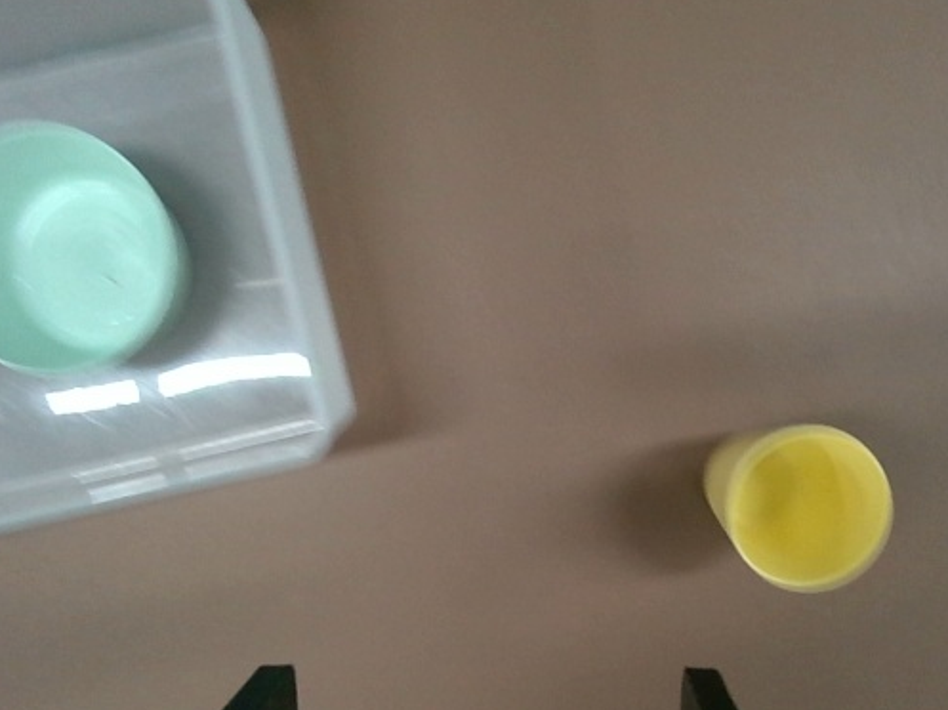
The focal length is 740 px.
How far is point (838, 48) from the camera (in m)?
0.401
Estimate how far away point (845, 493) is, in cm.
37.7
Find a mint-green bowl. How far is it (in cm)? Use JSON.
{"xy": [56, 264], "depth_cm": 40.1}
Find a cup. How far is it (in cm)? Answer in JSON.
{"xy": [798, 493], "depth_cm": 41.0}
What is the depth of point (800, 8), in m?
0.398
